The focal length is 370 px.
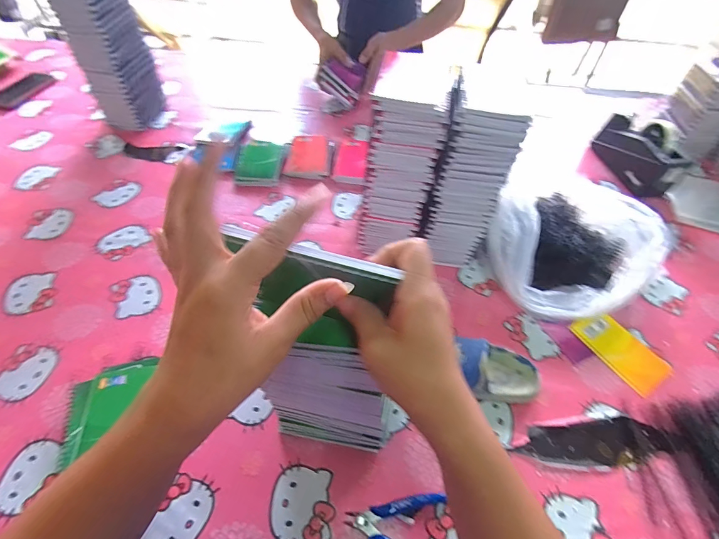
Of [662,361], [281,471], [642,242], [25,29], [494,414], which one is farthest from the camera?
[25,29]

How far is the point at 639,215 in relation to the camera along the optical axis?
2.160ft

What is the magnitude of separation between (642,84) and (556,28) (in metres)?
0.461

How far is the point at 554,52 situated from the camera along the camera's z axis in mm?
1541

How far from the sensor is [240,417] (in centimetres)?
48.6

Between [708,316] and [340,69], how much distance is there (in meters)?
0.897

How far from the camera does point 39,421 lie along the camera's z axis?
1.547 ft

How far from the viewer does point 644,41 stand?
1498mm

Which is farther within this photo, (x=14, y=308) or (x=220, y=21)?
(x=220, y=21)

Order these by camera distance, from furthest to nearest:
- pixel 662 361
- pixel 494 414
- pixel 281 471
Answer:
pixel 662 361
pixel 494 414
pixel 281 471

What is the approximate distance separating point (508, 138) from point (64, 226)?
30.19 inches

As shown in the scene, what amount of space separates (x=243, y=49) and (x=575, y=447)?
177.4cm

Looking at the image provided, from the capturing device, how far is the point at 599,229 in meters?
0.679

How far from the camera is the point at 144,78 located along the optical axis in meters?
0.830

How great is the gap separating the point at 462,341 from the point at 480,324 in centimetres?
9.7

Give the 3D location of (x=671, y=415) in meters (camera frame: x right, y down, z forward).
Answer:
(0.427, 0.200, 0.504)

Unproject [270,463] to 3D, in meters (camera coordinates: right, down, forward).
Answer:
(-0.110, 0.239, 0.454)

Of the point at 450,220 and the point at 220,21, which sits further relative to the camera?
the point at 220,21

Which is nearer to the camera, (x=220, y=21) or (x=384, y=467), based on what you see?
(x=384, y=467)

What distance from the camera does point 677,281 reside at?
666 mm

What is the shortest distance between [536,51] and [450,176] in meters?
1.428

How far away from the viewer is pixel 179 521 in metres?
0.414

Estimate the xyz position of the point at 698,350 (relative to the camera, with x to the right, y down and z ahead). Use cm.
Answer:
(53.0, 12.7, 57.6)
